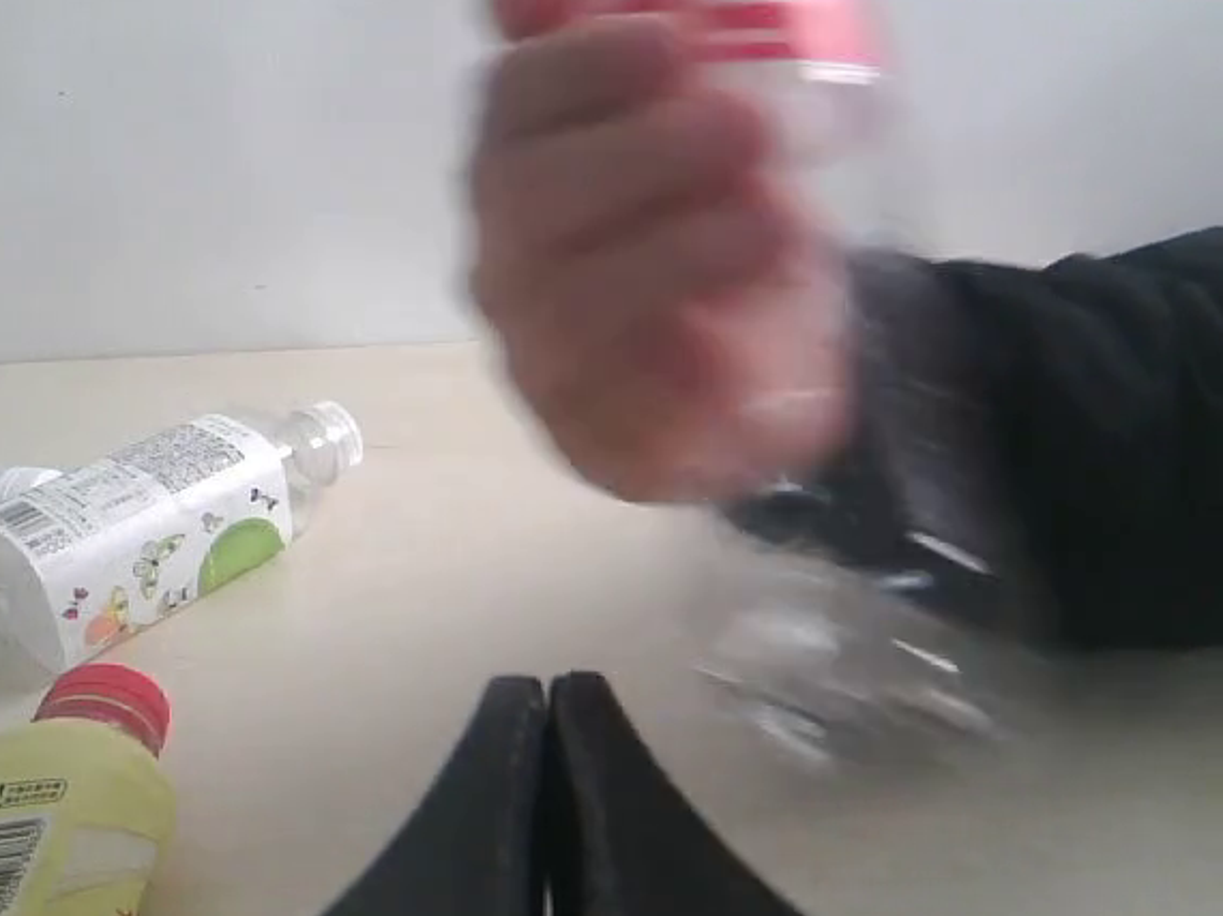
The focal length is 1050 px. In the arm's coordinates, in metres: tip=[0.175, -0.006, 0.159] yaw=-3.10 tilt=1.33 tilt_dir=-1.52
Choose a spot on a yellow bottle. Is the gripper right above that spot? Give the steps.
Yellow bottle: at (13, 912)
Spot straight below the gripper: below the picture
Gap right in the picture ≈ -0.127 m
Gap up in the picture ≈ 0.071 m
Picture right, in the arm's axes = (cos(yaw), sin(yaw)) = (cos(-3.10), sin(-3.10)) = (-0.999, -0.042)
Picture up, in the arm's axes = (-sin(yaw), cos(yaw)) = (0.042, -0.999)
Move = gap right · picture right + gap up · picture up = -0.127 · (-0.999, -0.042) + 0.071 · (0.042, -0.999) = (0.130, -0.066) m
Target = tip + move = (0.175, -0.006) + (0.130, -0.066) = (0.305, -0.072) m
Length of the move = √(0.130² + (-0.066)²) = 0.146 m
Lined up (within 0.02 m)? 0.146 ≥ 0.02, so no
